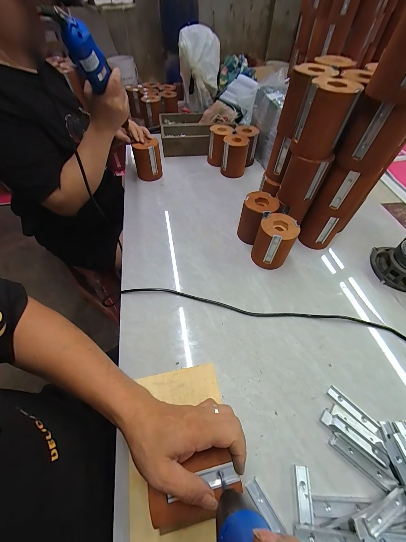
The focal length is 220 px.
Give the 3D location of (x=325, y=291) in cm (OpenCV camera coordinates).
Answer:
(26.1, 4.6, 46.6)

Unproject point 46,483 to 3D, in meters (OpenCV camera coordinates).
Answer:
(-0.202, 0.274, 0.271)

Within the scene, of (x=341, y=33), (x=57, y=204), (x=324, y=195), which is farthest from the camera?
(x=341, y=33)

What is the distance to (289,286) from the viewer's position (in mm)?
476

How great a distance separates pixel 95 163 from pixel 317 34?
96.1cm

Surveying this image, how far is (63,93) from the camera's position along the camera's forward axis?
60.7 centimetres

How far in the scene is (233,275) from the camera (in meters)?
0.484

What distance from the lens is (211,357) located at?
385 millimetres

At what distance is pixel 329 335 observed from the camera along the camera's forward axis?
16.32 inches

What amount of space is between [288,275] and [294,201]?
162mm

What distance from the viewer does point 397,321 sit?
44.2cm

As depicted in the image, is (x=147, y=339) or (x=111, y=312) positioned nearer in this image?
(x=147, y=339)

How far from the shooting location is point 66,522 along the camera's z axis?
0.844 ft

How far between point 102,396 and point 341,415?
13.85 inches

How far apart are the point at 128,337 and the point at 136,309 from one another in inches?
2.27

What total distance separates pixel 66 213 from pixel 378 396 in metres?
0.749

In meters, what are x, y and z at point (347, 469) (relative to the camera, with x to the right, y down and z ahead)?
(0.203, 0.281, 0.301)

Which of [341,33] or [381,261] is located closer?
[381,261]

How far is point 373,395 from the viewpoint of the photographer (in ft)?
1.180

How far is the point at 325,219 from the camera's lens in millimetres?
479

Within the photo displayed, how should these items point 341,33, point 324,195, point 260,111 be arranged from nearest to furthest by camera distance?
1. point 324,195
2. point 260,111
3. point 341,33

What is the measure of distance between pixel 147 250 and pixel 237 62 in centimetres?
85.0

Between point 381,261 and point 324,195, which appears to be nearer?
point 324,195
